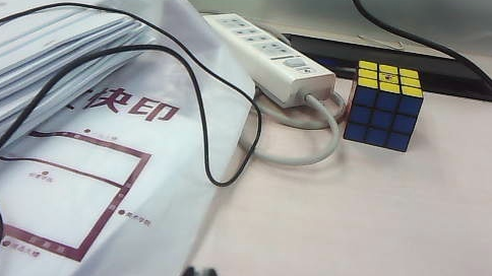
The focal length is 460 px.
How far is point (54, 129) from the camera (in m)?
0.339
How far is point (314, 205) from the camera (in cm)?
34.7
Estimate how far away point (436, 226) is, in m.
0.342
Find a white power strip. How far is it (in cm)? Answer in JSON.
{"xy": [288, 75], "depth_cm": 43.5}
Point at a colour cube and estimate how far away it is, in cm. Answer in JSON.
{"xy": [384, 105], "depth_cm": 40.5}
